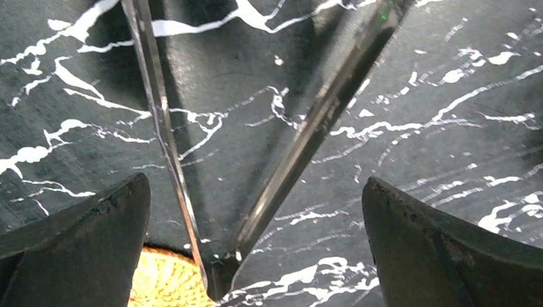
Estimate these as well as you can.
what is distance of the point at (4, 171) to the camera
0.170 metres.
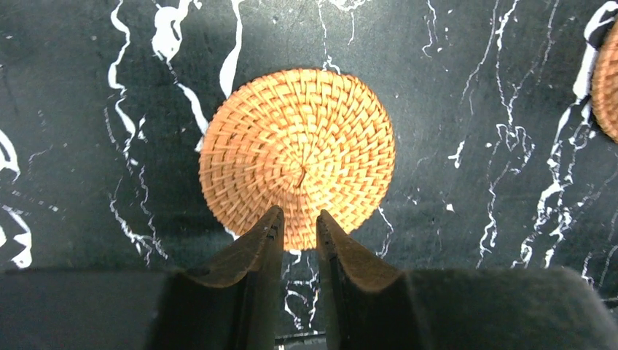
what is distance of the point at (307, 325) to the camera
0.214 metres.
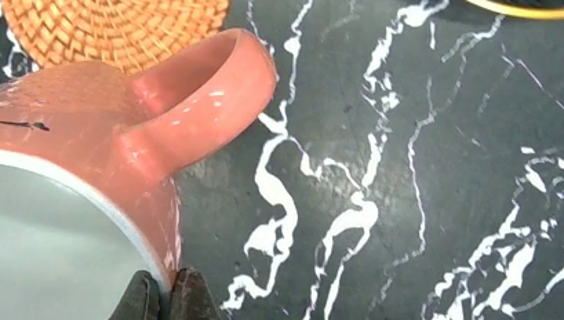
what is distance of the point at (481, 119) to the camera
0.302 metres.
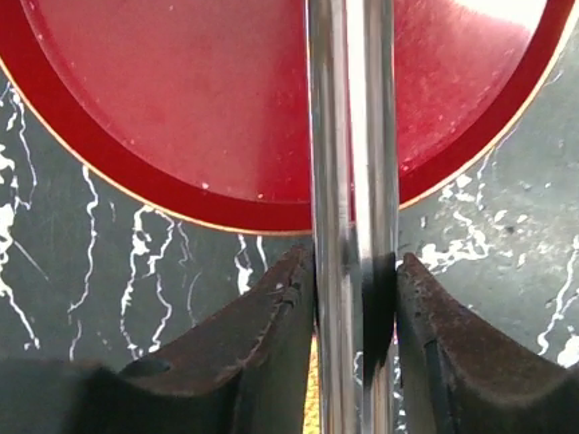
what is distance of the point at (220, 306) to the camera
0.357 metres.
